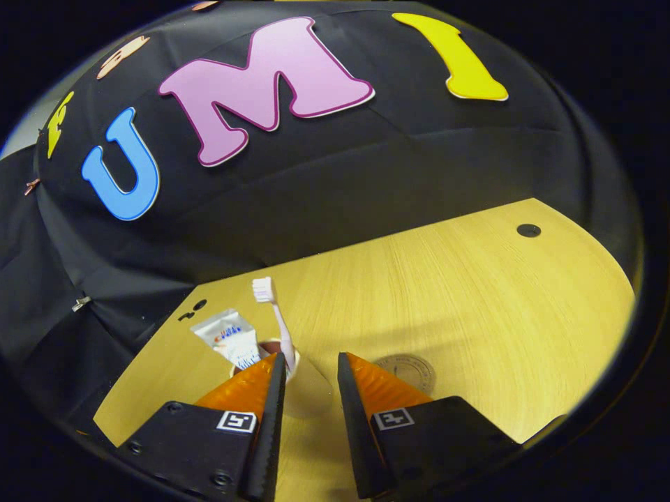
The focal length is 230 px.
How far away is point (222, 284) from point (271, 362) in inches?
22.69

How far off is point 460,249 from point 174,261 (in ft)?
2.43

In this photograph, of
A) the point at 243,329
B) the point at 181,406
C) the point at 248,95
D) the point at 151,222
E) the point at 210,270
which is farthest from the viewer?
the point at 210,270

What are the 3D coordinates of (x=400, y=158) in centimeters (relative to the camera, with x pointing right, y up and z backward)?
(13.1, 19.7, -38.2)

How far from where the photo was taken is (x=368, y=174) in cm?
40.6

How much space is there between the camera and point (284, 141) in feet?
1.16

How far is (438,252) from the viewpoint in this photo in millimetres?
391

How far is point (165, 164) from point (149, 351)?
1.811ft

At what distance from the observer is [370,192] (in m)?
0.43

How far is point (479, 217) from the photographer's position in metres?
0.43

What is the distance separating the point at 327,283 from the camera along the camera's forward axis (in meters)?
0.43

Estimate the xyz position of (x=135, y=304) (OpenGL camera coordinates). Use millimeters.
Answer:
(-775, -238, -601)

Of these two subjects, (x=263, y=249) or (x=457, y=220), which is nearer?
(x=457, y=220)

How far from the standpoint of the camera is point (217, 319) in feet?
0.52

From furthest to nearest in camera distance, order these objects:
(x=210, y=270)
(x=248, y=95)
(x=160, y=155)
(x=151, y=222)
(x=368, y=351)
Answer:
(x=210, y=270), (x=151, y=222), (x=160, y=155), (x=248, y=95), (x=368, y=351)

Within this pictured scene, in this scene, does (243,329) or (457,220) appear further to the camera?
(457,220)

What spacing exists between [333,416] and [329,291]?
0.842 feet

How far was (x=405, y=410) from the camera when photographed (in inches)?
2.53

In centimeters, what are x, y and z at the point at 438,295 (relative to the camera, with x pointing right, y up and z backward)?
(15.4, -7.1, -29.9)

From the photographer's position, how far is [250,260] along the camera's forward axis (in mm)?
560

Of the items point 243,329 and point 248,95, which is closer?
point 243,329

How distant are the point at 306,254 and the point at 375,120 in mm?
375

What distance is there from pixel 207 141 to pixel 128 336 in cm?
96.8
